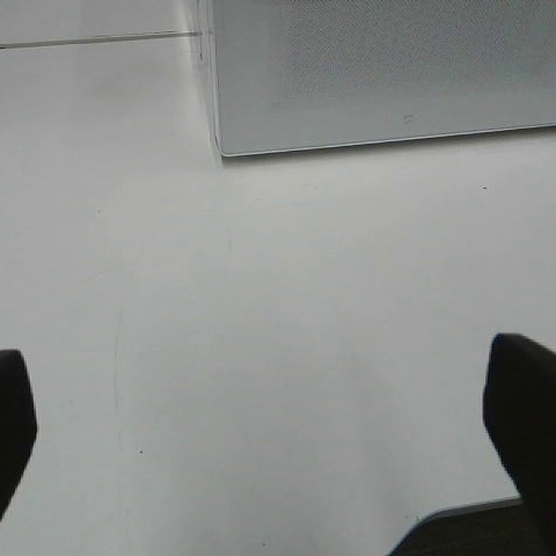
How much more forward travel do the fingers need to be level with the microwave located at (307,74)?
39.1cm.

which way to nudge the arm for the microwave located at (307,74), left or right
Looks like right.

